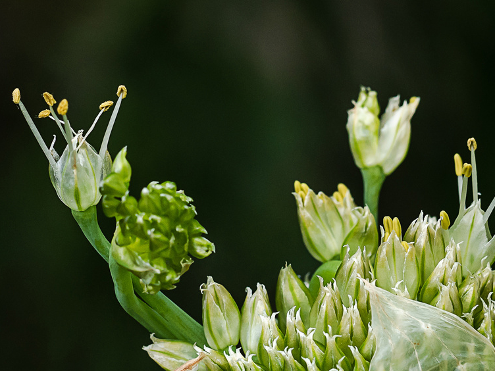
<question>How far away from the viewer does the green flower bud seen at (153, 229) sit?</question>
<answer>About 0.153 meters.</answer>
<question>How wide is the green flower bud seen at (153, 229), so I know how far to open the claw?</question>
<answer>About 0.011 meters.</answer>
